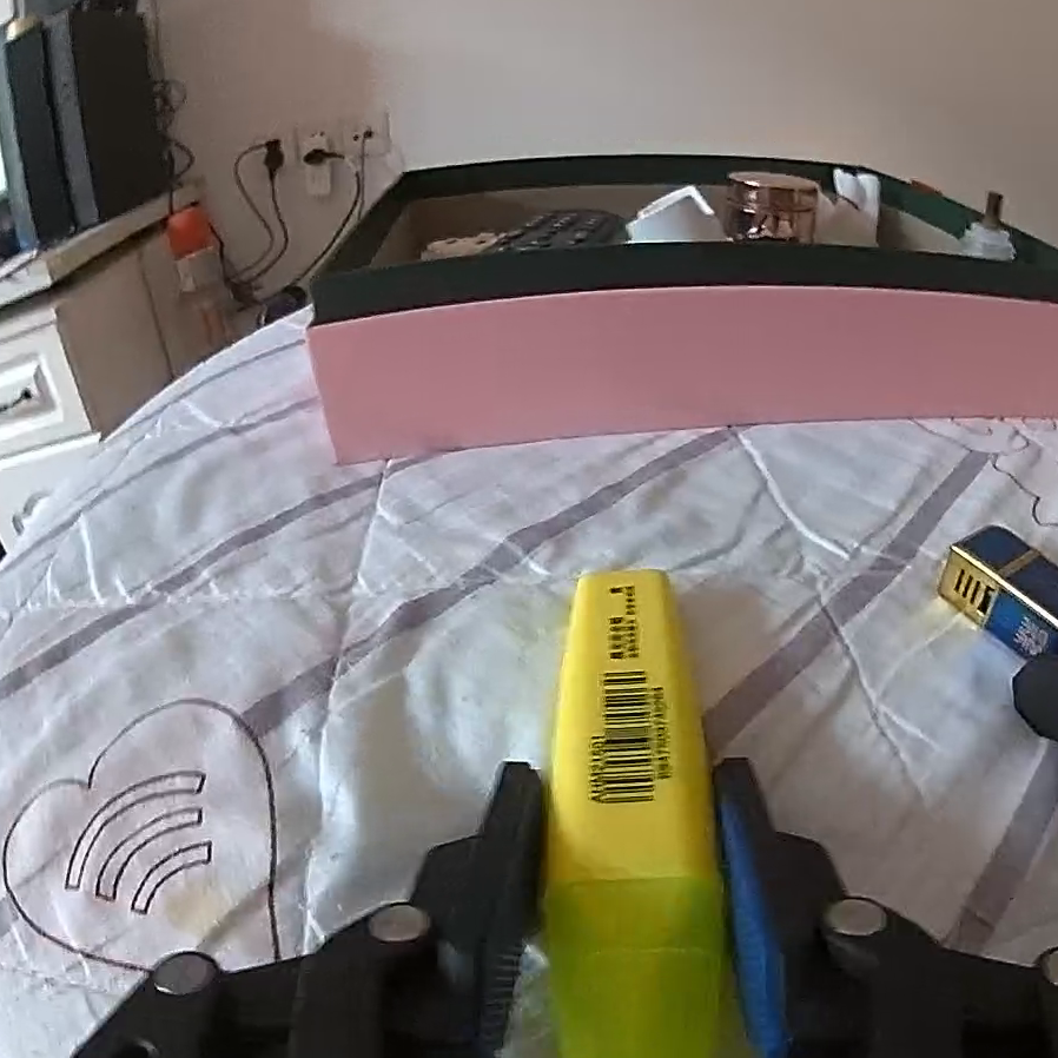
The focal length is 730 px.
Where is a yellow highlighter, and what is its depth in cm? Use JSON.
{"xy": [630, 719], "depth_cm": 11.8}
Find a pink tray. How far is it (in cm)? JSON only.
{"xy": [707, 377], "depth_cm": 21.2}
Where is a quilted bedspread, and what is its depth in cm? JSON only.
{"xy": [283, 589], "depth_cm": 16.0}
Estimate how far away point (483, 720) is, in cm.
13.2
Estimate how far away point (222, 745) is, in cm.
12.5
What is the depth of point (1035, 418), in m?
0.236
